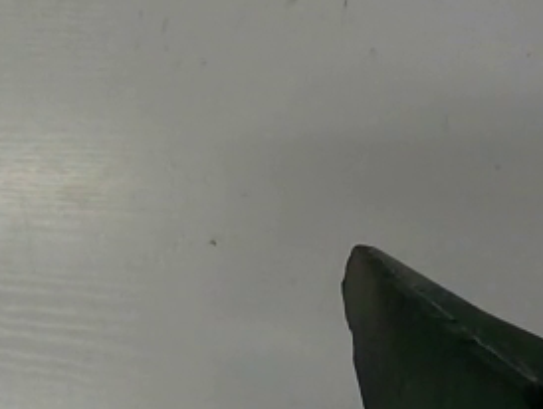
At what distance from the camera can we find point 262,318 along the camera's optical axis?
29.3cm

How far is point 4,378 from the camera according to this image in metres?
0.293

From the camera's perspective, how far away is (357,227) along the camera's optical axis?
29.5cm

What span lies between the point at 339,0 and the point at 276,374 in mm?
143

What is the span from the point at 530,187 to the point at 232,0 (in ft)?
0.426

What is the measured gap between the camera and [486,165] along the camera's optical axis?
29.6 cm

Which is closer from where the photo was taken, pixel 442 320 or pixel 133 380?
pixel 442 320

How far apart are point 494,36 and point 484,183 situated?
55mm

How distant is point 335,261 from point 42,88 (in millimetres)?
134

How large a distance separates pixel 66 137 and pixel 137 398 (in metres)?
0.104

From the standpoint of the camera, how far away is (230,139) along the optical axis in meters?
0.300

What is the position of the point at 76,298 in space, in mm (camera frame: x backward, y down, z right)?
(-296, 36, -75)

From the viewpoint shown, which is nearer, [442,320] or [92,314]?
[442,320]

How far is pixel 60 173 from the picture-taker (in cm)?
30.1

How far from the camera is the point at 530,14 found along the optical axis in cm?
30.2

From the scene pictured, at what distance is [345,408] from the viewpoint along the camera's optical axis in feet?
0.946

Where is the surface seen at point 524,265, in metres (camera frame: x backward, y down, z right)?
(-0.292, 0.021, 0.087)

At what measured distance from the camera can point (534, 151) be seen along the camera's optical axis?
0.971 feet

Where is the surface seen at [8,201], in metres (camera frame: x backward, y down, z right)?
(-0.301, -0.001, -0.105)

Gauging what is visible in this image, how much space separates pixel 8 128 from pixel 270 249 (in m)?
0.116

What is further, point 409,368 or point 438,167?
point 438,167
